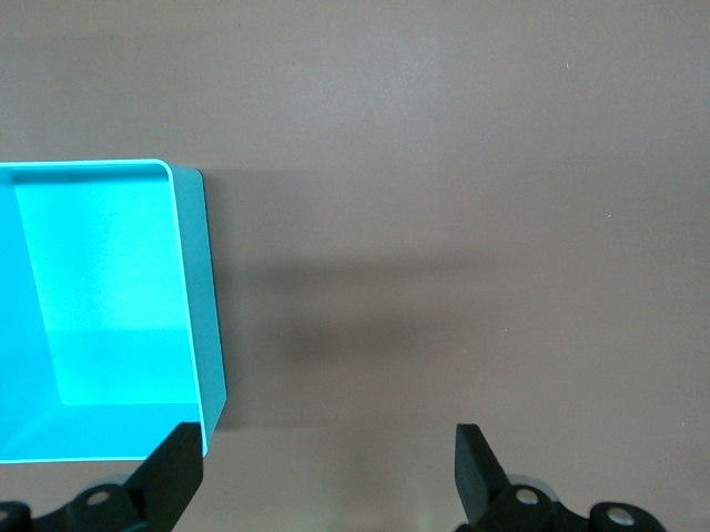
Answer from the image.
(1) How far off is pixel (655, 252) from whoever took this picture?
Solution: I'd estimate 513 mm.
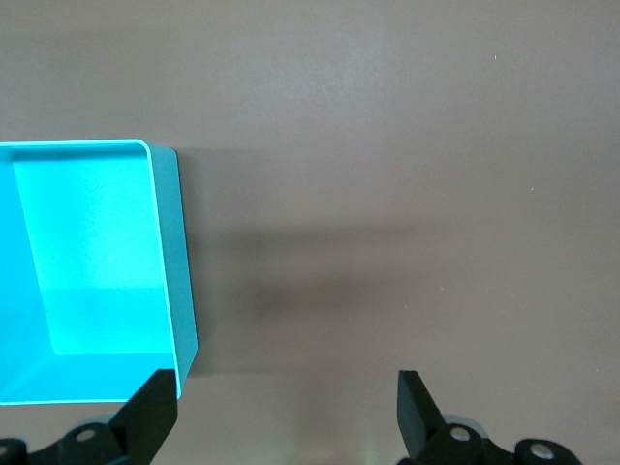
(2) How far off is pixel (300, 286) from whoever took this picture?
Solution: I'd estimate 541 mm.
